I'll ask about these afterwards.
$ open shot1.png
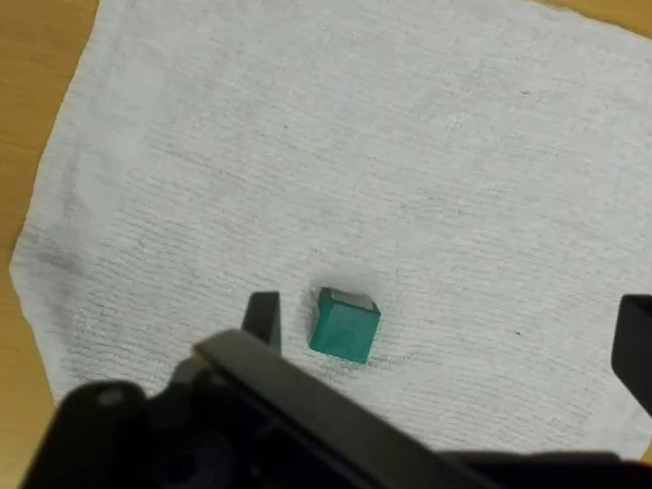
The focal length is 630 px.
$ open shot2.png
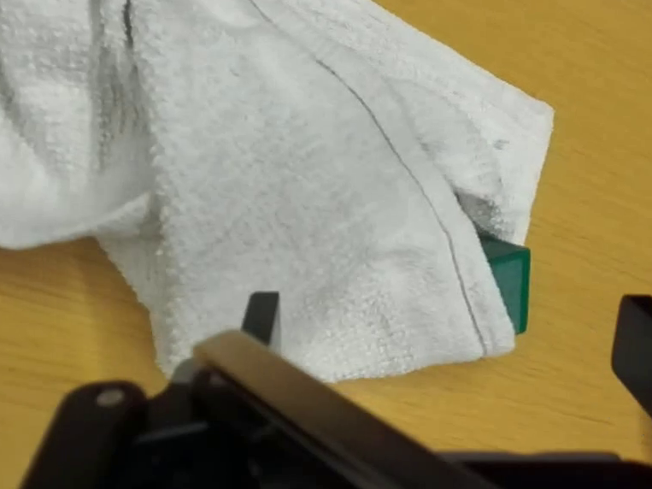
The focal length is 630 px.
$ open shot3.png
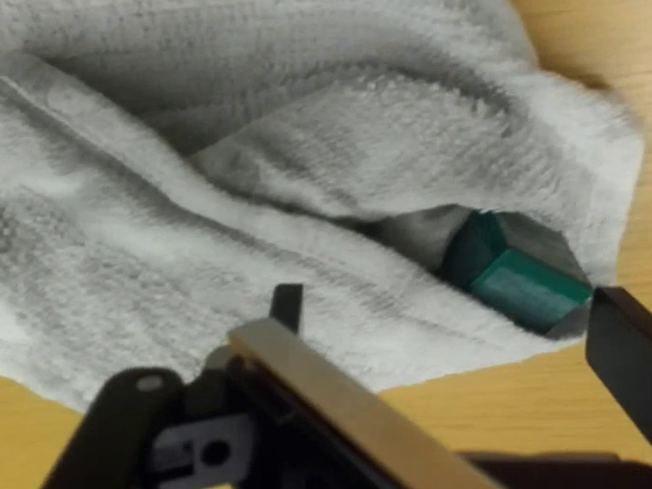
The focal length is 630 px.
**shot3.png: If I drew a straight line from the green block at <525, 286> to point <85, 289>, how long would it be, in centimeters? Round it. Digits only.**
15

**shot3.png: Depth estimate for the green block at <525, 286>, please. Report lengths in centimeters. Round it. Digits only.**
21

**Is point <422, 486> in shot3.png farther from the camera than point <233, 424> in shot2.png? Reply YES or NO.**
NO

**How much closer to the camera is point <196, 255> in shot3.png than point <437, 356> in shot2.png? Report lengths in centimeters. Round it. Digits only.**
6

